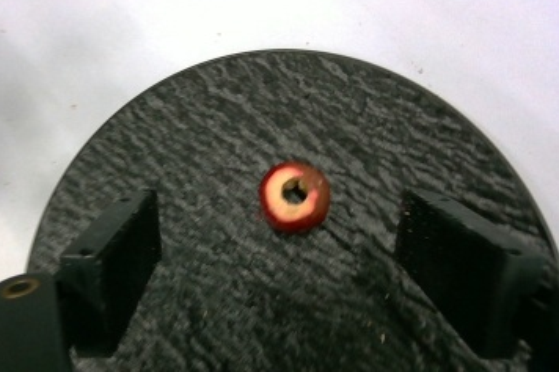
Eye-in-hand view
What's the camera's distance to the black textured plate?
Close to 0.159 m.
Jaw opening for the strawberry slice?
Around 0.027 m, I'd say.
Need depth of the strawberry slice from the camera.
Roughly 0.135 m from the viewpoint.
